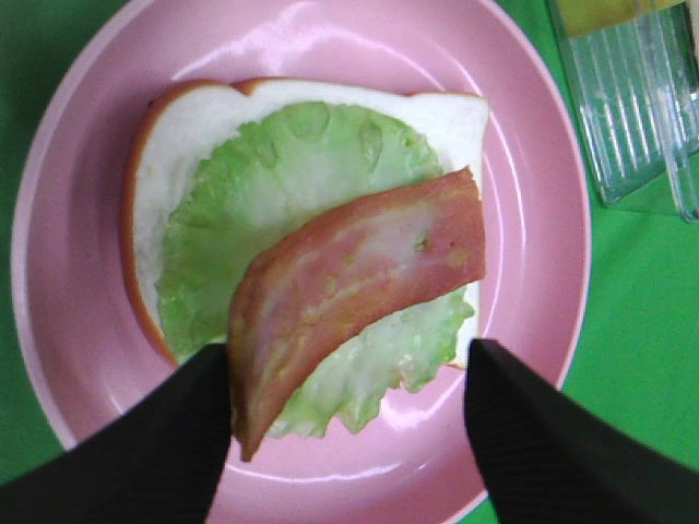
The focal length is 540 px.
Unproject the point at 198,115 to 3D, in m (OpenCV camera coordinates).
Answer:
(-0.045, -0.037, 0.162)

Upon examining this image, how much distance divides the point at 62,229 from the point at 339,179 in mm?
81

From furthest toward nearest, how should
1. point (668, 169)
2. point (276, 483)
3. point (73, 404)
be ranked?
1. point (668, 169)
2. point (276, 483)
3. point (73, 404)

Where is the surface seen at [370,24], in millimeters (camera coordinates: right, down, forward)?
(9, -78, 197)

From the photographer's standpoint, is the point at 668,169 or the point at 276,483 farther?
the point at 668,169

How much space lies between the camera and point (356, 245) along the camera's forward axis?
0.551 ft

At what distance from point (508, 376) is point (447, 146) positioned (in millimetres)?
120

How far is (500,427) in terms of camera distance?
0.099 meters

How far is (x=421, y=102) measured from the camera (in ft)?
0.650

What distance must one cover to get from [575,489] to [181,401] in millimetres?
61

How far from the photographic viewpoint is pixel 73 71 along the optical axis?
0.138 metres

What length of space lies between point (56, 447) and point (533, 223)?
0.647 feet

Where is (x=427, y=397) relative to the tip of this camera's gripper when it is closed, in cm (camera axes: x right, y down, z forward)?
(3.3, 3.5, 10.4)

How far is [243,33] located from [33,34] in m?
0.061

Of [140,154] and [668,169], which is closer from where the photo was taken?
[140,154]

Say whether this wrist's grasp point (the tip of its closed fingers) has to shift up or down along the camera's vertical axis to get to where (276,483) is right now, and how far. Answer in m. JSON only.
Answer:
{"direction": "down", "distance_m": 0.053}

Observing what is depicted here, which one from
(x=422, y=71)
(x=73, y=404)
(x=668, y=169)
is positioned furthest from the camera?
(x=668, y=169)

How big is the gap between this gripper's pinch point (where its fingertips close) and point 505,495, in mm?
39

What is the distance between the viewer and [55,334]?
0.476ft

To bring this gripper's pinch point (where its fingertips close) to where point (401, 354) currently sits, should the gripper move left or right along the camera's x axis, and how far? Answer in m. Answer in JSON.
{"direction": "right", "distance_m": 0.020}

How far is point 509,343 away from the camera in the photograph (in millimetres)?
237

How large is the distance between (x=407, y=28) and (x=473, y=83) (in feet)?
0.114

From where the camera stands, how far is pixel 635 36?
0.231 meters

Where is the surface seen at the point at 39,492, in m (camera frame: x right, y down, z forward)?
(-0.037, 0.031, 0.065)

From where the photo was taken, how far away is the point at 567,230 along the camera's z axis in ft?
0.760

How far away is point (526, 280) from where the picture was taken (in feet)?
0.781

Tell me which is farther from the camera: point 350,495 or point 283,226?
point 350,495
